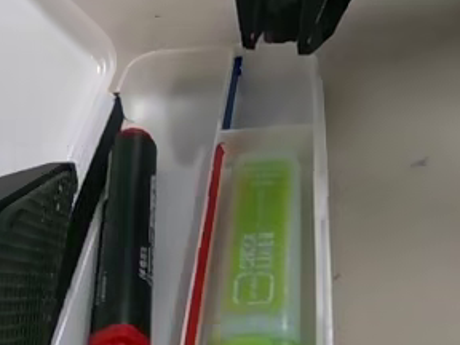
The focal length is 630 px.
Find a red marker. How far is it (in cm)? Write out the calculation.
Location: (117, 323)
Opposite edges: (94, 296), (151, 299)
Size in the image = √((151 - 94)² + (299 - 296)²) = 57 px
Physical size ≈ 1.8 cm
Distance from the camera = focal length · physical size / size in the image = 630 · 1.8 / 57 = 19.9 cm
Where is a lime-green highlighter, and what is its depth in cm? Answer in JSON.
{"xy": [249, 341], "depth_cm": 18.2}
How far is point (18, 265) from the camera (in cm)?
7.8
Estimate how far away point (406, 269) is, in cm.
19.4
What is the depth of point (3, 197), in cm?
7.8
